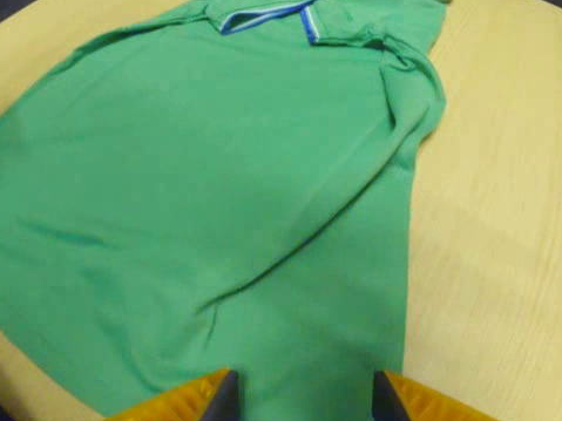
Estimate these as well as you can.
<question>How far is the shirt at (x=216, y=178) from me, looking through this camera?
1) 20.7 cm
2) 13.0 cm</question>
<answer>1) 20.7 cm</answer>
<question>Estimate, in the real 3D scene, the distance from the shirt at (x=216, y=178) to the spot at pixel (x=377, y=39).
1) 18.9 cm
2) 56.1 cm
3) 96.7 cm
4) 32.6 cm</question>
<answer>1) 18.9 cm</answer>
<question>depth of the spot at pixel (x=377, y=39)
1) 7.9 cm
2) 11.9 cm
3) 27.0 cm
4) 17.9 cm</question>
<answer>3) 27.0 cm</answer>
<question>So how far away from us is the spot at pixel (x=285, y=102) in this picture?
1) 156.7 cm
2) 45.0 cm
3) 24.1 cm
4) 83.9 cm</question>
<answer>3) 24.1 cm</answer>
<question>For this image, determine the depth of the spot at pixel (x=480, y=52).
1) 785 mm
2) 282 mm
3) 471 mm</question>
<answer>2) 282 mm</answer>
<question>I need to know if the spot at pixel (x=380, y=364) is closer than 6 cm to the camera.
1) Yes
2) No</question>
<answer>2) No</answer>
